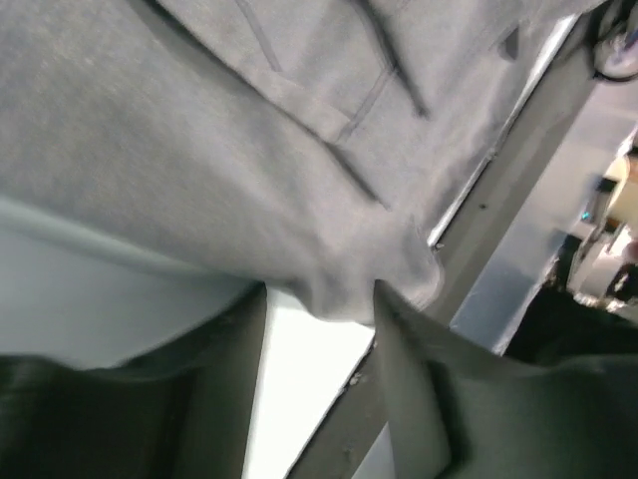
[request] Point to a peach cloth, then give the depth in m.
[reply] This photo doesn't show any peach cloth.
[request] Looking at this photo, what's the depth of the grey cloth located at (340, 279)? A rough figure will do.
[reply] about 0.17 meters
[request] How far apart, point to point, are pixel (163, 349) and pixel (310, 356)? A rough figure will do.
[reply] about 0.13 meters
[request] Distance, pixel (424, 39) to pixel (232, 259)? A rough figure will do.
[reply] about 0.10 meters
